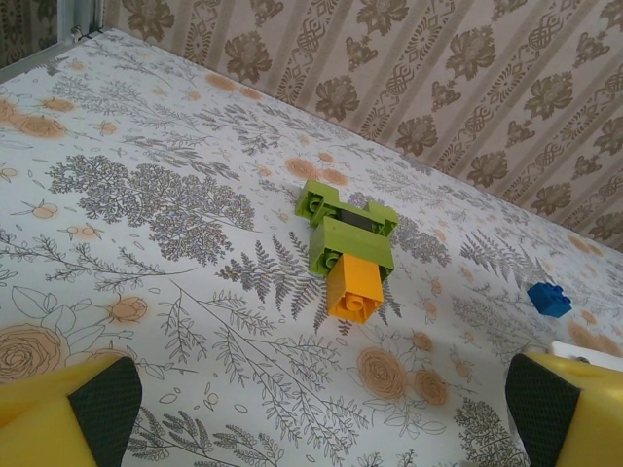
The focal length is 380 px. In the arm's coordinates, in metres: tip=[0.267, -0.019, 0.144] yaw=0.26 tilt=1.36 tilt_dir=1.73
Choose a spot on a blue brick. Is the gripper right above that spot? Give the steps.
Blue brick: at (546, 296)
Spot straight below the gripper: below the picture
Offset right in the picture ≈ 0.326 m
Offset up in the picture ≈ 0.227 m
Picture right, in the arm's axes = (cos(yaw), sin(yaw)) = (cos(0.26), sin(0.26)) = (0.966, 0.257)
Picture up, in the arm's axes = (-sin(yaw), cos(yaw)) = (-0.257, 0.966)
Move = offset right × picture right + offset up × picture up = 0.326 × (0.966, 0.257) + 0.227 × (-0.257, 0.966) = (0.257, 0.303) m
New position = tip + move = (0.267, -0.019) + (0.257, 0.303) = (0.524, 0.284) m
Distance to move = √(0.257² + 0.303²) = 0.397 m
Lined up (within 0.02 m)? 0.397 ≥ 0.02, so no
